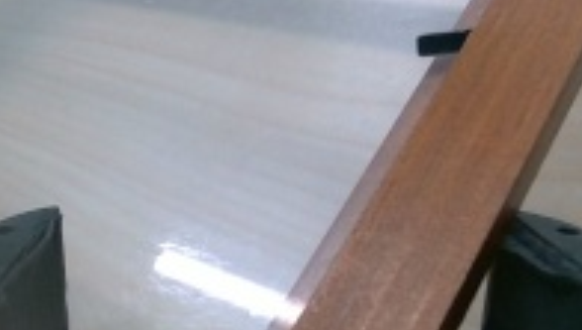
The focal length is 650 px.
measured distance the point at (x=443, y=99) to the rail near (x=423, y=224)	21 millimetres
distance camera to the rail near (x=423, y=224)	84 millimetres
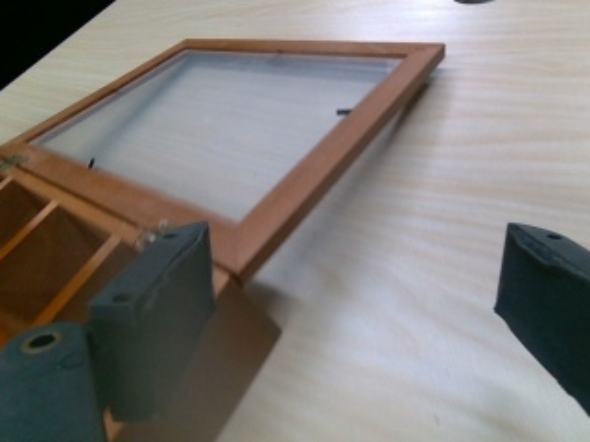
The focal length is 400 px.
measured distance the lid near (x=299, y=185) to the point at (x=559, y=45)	184 millimetres
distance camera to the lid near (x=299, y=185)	181 millimetres
